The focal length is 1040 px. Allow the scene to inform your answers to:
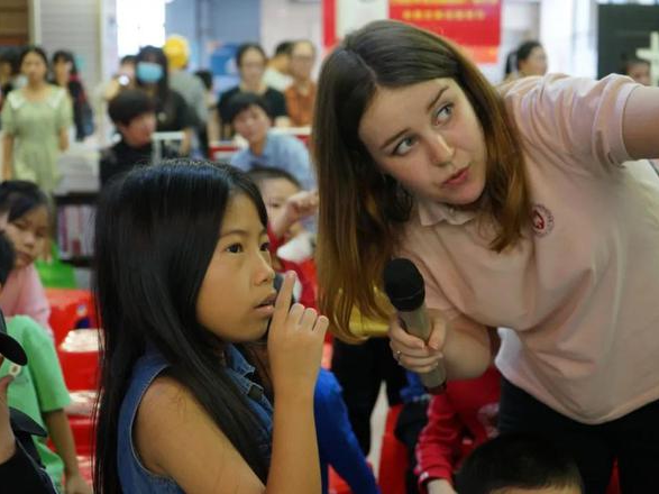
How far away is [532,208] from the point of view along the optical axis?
159 centimetres

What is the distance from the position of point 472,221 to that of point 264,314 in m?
0.48

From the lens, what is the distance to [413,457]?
2.54m

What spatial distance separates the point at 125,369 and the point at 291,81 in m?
6.36

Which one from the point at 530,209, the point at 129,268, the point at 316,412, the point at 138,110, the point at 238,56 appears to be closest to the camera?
the point at 129,268

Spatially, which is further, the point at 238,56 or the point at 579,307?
the point at 238,56

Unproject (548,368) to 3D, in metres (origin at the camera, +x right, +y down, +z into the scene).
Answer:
(0.36, 0.20, 1.68)

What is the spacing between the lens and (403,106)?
1506mm

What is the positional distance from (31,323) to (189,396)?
3.39ft

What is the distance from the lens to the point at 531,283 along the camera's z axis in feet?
5.39

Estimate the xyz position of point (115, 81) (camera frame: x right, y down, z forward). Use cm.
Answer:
(-146, -112, 704)

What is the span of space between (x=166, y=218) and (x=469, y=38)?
13.7 ft

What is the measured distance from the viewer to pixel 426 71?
1522 millimetres

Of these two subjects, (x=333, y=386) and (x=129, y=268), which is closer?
(x=129, y=268)

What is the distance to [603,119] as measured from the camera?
1.44 metres

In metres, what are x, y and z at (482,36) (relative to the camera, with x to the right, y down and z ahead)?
(0.77, -1.07, 5.26)

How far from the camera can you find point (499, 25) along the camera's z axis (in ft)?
17.3

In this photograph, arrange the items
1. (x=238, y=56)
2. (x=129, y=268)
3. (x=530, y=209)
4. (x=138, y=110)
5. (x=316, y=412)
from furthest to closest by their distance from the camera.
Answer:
1. (x=238, y=56)
2. (x=138, y=110)
3. (x=316, y=412)
4. (x=530, y=209)
5. (x=129, y=268)

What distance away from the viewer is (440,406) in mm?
2367

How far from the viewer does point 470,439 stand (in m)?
2.41

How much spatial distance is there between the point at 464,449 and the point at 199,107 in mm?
4777

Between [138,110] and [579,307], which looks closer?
[579,307]

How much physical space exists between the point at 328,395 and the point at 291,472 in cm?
94
